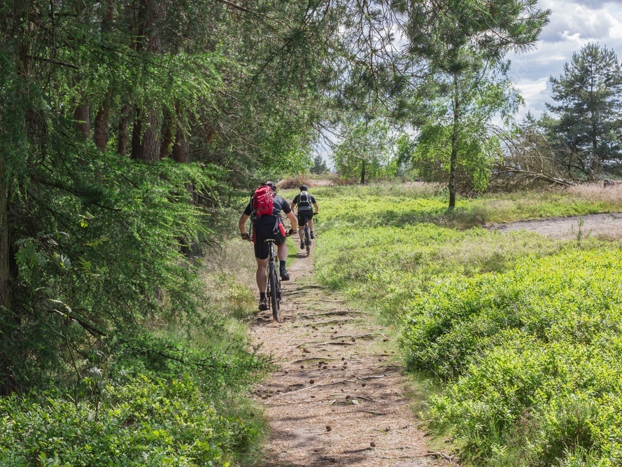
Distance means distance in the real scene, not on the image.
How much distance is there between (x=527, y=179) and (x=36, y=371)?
34.0 m

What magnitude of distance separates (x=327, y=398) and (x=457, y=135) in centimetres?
2412

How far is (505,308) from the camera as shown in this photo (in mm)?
6679

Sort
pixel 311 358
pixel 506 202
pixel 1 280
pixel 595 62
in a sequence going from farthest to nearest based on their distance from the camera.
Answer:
1. pixel 595 62
2. pixel 506 202
3. pixel 311 358
4. pixel 1 280

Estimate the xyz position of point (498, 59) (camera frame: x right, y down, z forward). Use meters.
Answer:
(2.13, -1.97, 6.39)

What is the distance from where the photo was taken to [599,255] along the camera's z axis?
1065cm

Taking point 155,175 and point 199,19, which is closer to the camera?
point 155,175

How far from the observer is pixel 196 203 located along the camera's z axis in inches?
531

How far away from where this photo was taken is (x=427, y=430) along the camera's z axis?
489cm

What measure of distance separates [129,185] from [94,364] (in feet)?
4.82

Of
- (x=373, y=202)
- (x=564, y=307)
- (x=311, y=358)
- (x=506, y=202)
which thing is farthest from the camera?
(x=373, y=202)

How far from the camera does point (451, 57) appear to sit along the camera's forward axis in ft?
20.7

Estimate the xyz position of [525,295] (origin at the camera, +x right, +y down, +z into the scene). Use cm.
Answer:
(262, 75, 690)

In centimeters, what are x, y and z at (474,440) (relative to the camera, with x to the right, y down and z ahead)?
(122, 155, 423)

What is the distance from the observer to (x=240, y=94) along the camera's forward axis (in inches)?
323

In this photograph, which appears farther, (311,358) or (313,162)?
(313,162)

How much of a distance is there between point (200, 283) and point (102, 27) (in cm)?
251

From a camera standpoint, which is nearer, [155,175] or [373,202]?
[155,175]

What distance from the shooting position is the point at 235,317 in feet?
29.8

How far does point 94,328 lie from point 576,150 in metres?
53.6

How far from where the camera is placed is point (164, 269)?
4.97 m

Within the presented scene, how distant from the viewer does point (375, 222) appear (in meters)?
24.1

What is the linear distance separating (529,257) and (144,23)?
8.51m
